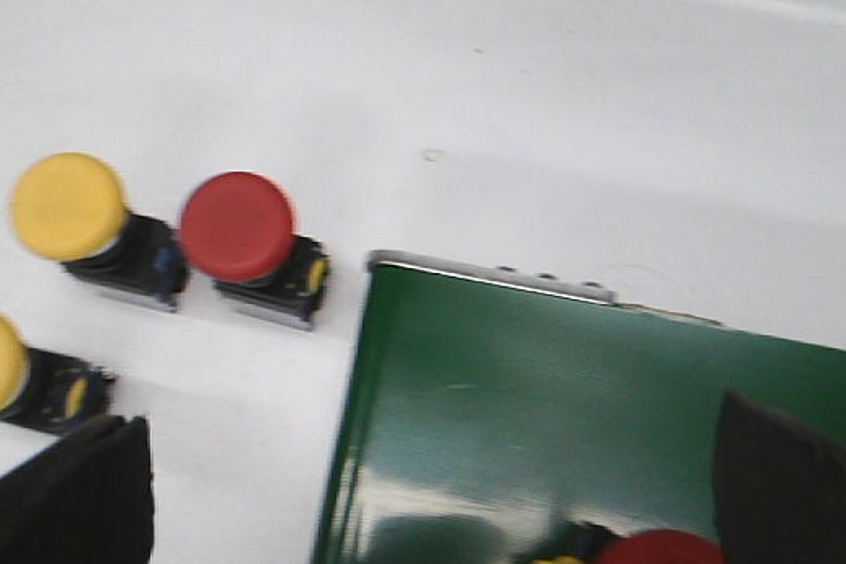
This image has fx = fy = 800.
Question: What are the coordinates, in cm, of the red button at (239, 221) in a camera-centered frame with axes x right, y up, z backward?
Answer: (-6.2, 1.9, -25.8)

